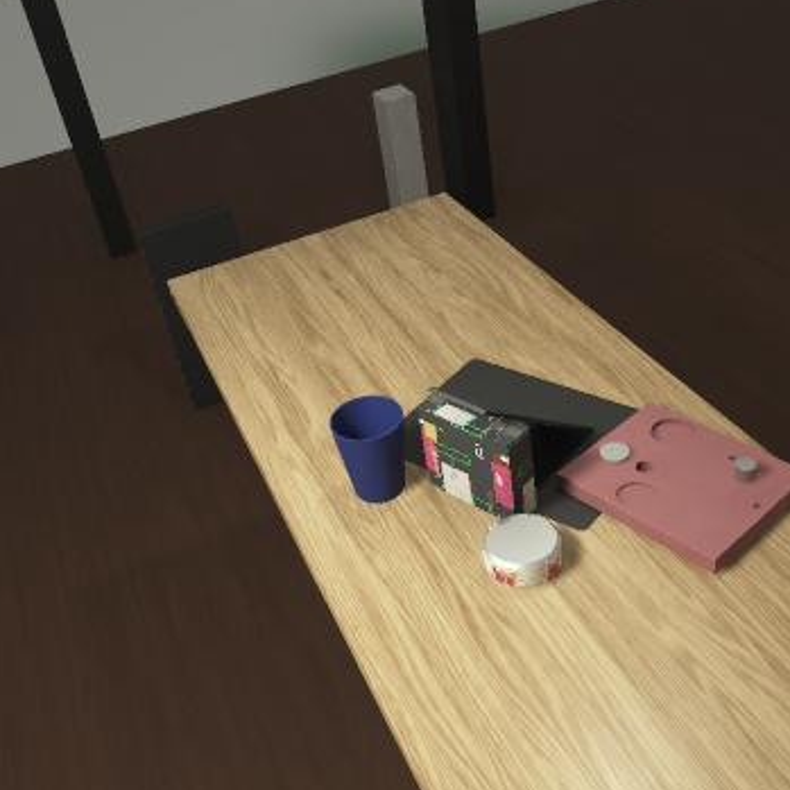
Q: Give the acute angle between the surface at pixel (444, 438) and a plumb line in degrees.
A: Approximately 0°.
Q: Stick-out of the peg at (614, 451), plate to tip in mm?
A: Approximately 6 millimeters.
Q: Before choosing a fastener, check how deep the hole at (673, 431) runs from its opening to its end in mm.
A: Approximately 8 millimeters.
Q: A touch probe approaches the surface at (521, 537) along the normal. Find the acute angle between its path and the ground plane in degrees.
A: Approximately 90°.
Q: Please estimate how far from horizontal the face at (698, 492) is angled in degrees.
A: Approximately 0°.
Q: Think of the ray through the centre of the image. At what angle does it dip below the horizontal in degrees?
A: Approximately 35°.
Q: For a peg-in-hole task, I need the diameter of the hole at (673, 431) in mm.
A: Approximately 53 millimeters.
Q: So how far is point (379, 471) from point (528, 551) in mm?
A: Approximately 212 millimeters.
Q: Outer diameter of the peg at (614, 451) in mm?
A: Approximately 35 millimeters.
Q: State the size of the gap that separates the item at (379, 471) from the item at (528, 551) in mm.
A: Approximately 145 millimeters.
